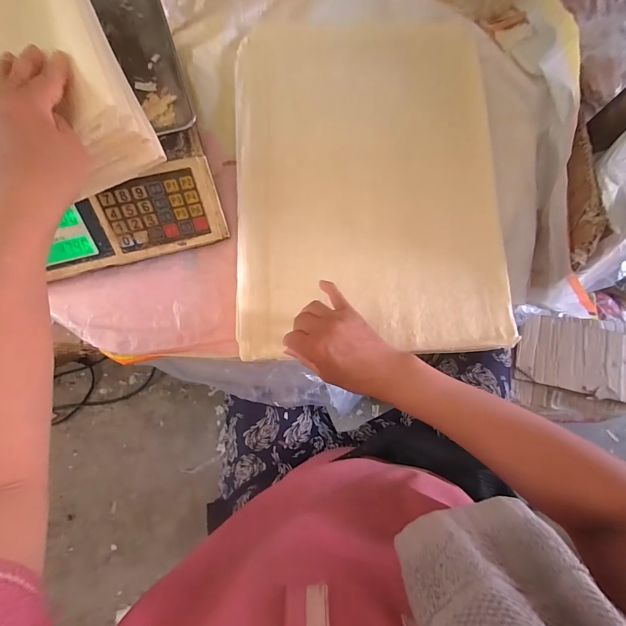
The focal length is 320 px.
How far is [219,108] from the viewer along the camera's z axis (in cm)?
47.0

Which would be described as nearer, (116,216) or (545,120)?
(116,216)

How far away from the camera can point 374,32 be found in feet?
1.655

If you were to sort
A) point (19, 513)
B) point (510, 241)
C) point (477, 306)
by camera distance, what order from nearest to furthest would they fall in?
point (19, 513)
point (477, 306)
point (510, 241)

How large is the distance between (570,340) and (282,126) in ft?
2.972

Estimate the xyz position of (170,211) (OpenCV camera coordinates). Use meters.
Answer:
(-0.170, -0.121, 0.387)

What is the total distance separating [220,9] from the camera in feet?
1.651

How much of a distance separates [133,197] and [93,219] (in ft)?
0.174

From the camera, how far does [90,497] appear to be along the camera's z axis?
2.660 ft

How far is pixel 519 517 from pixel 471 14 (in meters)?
0.682

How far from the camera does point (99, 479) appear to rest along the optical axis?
2.691ft

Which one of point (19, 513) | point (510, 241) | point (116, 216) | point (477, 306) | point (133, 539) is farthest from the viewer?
point (133, 539)

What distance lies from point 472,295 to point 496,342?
0.065 metres

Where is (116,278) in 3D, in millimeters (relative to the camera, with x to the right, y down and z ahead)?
(-246, -43, 405)

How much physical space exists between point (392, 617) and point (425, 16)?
2.409 feet

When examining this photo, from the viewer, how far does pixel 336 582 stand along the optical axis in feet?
0.685

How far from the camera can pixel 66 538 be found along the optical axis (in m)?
0.781

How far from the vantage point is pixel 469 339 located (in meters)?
0.400

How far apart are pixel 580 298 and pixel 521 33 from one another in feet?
1.405

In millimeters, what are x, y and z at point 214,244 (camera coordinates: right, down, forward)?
(-129, -90, 424)

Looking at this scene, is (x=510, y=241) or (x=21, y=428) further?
(x=510, y=241)

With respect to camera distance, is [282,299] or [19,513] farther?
[282,299]

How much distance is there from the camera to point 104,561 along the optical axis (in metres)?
0.777
